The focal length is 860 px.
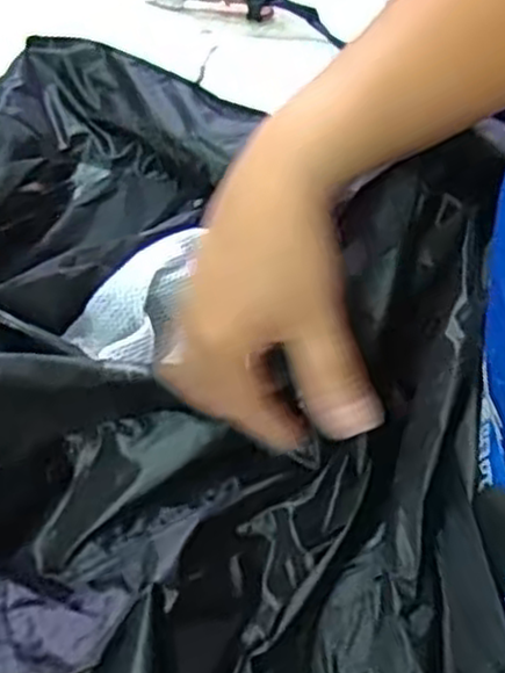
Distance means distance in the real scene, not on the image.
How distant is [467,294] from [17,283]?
0.825ft

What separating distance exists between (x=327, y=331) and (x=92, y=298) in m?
0.18

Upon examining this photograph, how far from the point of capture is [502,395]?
276 millimetres

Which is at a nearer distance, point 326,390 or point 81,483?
point 326,390

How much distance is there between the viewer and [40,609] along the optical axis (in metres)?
0.42

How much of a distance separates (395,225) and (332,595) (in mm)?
184

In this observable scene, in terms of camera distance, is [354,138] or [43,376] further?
[43,376]

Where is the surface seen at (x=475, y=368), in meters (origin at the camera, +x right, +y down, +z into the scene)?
(0.103, 0.015, 0.395)

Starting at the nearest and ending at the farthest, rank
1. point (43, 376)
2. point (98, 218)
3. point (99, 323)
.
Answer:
point (43, 376)
point (99, 323)
point (98, 218)

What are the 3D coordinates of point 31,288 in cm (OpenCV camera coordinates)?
(-12.4, -2.9, 50.1)

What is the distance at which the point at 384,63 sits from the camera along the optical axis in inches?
14.51

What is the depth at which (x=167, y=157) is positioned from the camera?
0.59 meters

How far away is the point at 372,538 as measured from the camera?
442 millimetres

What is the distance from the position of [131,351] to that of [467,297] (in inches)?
7.87

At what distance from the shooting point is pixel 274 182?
1.197 feet

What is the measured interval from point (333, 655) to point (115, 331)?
216mm

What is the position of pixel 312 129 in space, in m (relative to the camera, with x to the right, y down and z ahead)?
(0.026, -0.090, 0.366)

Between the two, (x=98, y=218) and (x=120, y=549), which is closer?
(x=120, y=549)

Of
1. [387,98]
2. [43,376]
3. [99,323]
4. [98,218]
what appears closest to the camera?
[387,98]

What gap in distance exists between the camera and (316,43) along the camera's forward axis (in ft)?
2.21

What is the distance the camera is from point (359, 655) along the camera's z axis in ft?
1.32

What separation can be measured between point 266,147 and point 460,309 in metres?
0.12

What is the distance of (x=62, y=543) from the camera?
0.47m
